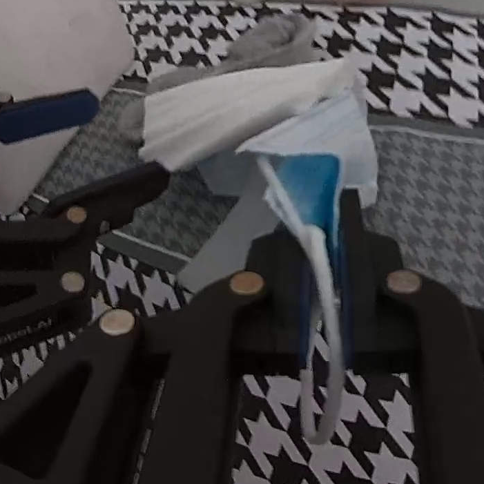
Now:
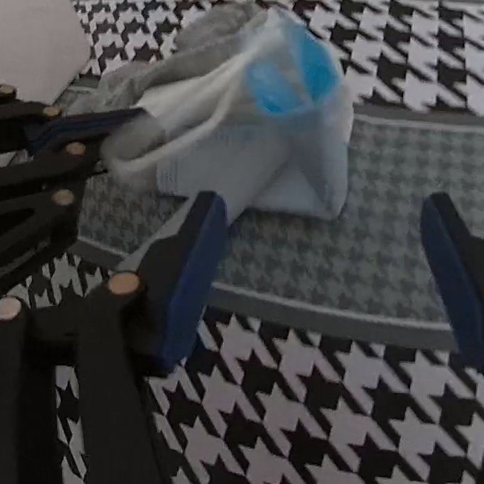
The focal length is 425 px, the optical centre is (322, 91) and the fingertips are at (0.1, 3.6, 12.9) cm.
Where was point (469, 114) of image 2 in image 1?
out of view
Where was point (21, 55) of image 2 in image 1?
[66, 54]
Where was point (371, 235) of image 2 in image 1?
[423, 241]
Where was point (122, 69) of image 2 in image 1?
[171, 74]
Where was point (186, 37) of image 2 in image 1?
[239, 47]
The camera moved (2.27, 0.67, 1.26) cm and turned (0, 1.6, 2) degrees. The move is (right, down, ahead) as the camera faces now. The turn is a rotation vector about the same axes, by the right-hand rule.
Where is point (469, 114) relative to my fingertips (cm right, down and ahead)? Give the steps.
Same point in image 1: out of view, so can't triangulate
Estimated depth ≈ 21.6 cm
Right of the camera ≈ 7.8 cm
Down from the camera ≈ 1.3 cm
From the fingertips = (right, down, depth) − fingertips = (7.8, 1.3, 21.6) − (0.1, 3.6, 12.9) = (7.7, -2.3, 8.7) cm
Would the fingertips close on that exact spot? no
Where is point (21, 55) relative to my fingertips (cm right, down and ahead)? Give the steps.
Same point in image 1: (66, 54)
Lens distortion: too large to triangulate
Estimated depth ≈ 22.9 cm
Right of the camera ≈ -20.0 cm
Down from the camera ≈ -2.4 cm
From the fingertips = (right, down, depth) − fingertips = (-20.0, -2.4, 22.9) − (0.1, 3.6, 12.9) = (-20.1, -6.0, 10.0) cm
Would the fingertips close on that exact spot? no
